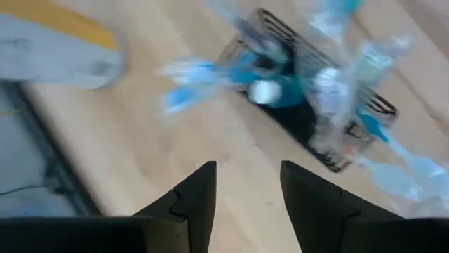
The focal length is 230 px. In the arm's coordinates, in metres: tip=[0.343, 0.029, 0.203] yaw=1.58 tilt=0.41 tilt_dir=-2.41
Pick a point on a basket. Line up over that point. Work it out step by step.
Basket: pixel (308, 105)
Where the gripper would land: (276, 137)
Offset right in the picture ≈ 0.039 m
Offset up in the picture ≈ 0.041 m
Picture right, in the arm's axes = (cos(yaw), sin(yaw)) = (cos(1.58), sin(1.58)) = (-0.009, 1.000)
Picture up, in the arm's axes = (-sin(yaw), cos(yaw)) = (-1.000, -0.009)
Move = offset right × picture right + offset up × picture up = 0.039 × (-0.009, 1.000) + 0.041 × (-1.000, -0.009) = (-0.041, 0.039) m
New position = tip + move = (0.343, 0.029) + (-0.041, 0.039) = (0.302, 0.068) m
Length of the move = √((-0.041)² + 0.039²) = 0.057 m
Lined up before the move (within 0.02 m)? 0.057 ≥ 0.02, so no
